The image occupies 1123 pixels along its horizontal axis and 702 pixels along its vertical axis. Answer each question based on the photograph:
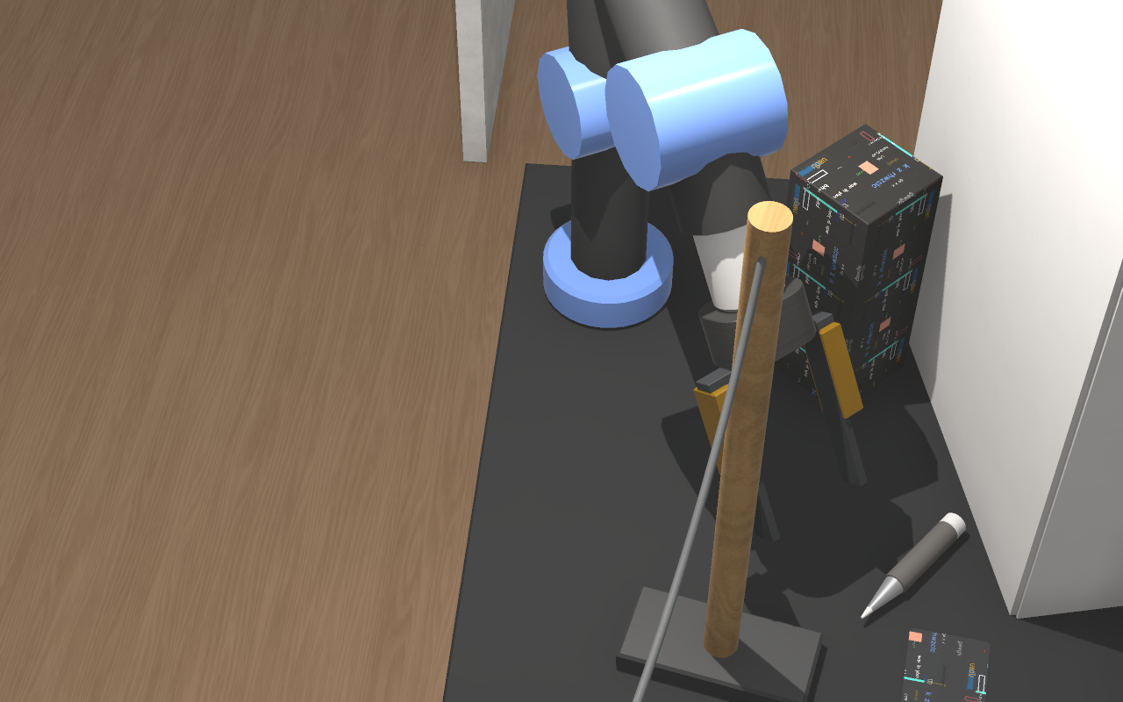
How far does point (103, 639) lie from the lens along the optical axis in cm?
199.2

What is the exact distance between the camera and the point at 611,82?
1.110m

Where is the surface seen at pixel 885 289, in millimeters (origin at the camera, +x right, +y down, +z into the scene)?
(231, -44, 1310)

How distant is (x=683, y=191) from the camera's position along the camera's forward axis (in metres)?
1.109

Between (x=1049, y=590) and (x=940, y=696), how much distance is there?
0.105m

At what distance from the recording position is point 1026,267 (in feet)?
3.788

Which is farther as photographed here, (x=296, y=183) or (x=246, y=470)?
(x=296, y=183)

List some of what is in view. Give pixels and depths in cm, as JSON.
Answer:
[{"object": "marker", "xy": [918, 561], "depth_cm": 126.6}]

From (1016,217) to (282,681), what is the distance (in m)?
1.078

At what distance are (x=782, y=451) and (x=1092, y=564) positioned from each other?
0.795 ft

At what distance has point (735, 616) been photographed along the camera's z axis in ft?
3.879

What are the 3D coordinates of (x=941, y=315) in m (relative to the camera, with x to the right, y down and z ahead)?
(0.276, -0.026, 1.337)

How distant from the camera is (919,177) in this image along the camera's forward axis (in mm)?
1266

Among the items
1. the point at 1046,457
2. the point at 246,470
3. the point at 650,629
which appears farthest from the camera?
the point at 246,470

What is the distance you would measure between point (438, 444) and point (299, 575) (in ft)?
0.783

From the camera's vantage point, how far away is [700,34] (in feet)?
3.633

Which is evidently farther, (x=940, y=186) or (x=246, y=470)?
(x=246, y=470)

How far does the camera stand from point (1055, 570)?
121.7 cm
